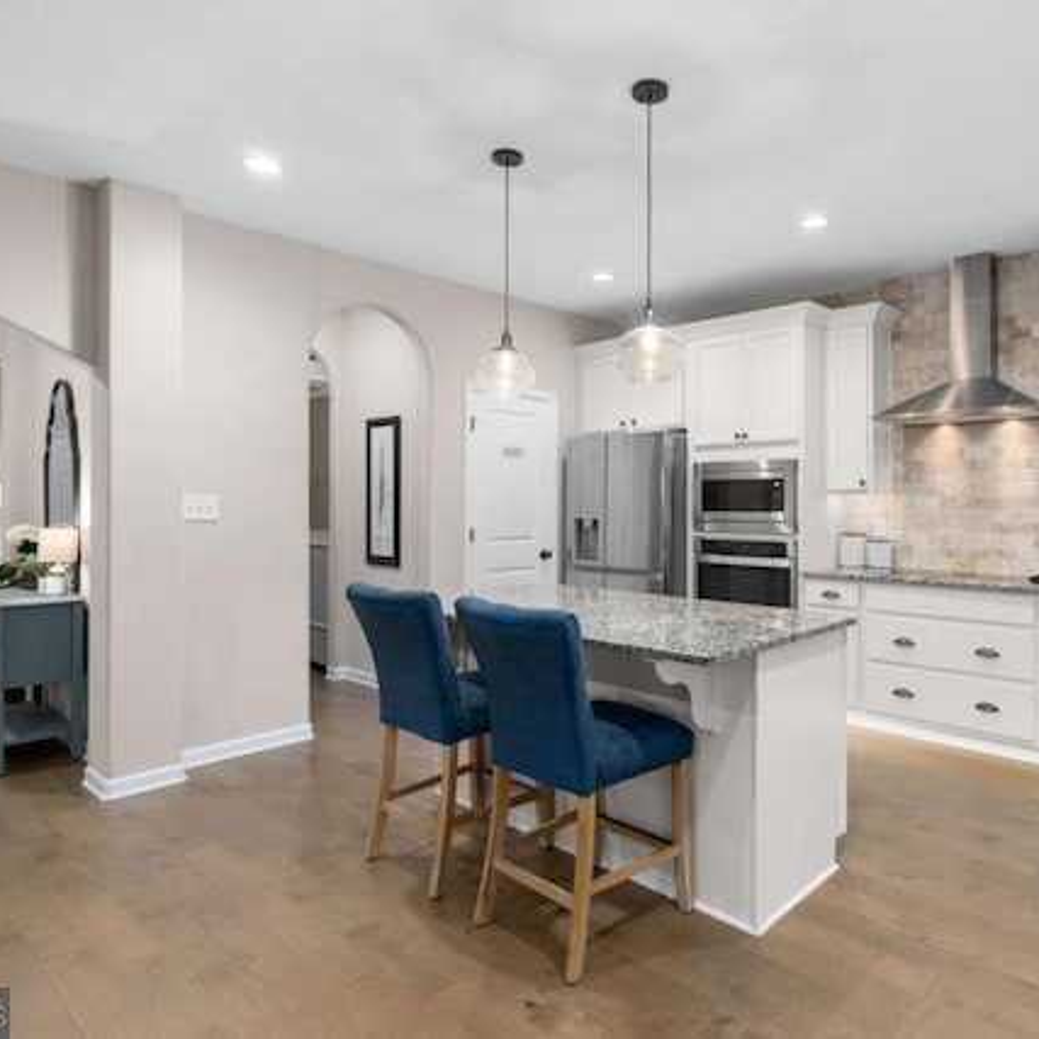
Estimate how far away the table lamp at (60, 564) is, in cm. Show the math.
Edge pixels: (53, 526), (53, 592)
True span ≈ 34.7 cm
Span in the image = 592 - 526 = 66 px
Focal length ≈ 770 px
Distance from the camera = focal length · true span / span in the image = 770 · 34.7 / 66 = 404.8 cm
